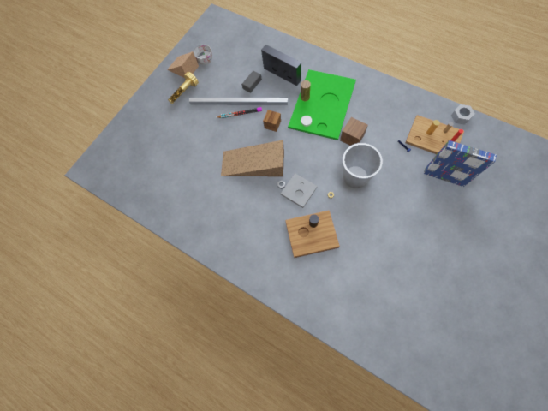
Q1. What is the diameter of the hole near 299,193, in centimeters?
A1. 2

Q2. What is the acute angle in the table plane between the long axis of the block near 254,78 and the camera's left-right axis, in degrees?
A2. 55

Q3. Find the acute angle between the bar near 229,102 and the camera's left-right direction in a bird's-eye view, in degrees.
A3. 3

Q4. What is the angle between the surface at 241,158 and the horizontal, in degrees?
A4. 20

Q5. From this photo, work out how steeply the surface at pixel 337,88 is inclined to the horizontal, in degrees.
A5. 0

